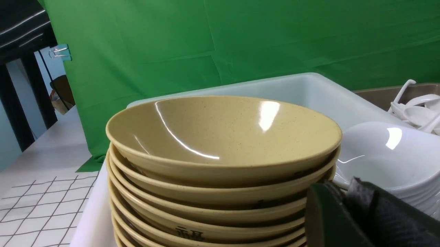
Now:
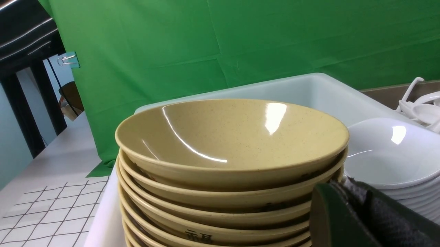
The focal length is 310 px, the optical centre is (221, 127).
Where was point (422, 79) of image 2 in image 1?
[414, 82]
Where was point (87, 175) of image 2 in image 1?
[77, 170]
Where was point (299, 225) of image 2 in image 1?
[291, 223]
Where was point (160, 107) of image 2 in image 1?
[152, 103]
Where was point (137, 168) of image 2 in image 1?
[128, 163]
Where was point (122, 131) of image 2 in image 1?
[113, 125]
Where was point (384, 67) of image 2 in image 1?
[377, 68]
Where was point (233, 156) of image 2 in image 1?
[226, 153]
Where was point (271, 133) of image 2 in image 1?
[264, 131]
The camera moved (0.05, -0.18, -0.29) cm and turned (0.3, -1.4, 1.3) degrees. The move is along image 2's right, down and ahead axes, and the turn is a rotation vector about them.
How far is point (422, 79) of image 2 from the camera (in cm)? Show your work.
Match in image 1: (414, 82)
Lens distortion: small
With the camera's turn undone = (414, 82) rotated by (-0.3, 1.4, -1.3) degrees = (423, 78)
Parallax in x = 423 − 422 = 1 px, too small to triangulate
Depth ≈ 62.5 cm
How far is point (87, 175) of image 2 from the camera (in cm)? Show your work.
Match in image 1: (77, 170)
Lens distortion: small
With the camera's turn undone = (77, 170) rotated by (-0.3, 1.4, -1.3) degrees = (87, 174)
Parallax in y = 174 − 175 = -1 px, too small to triangulate
Depth ≈ 70.0 cm
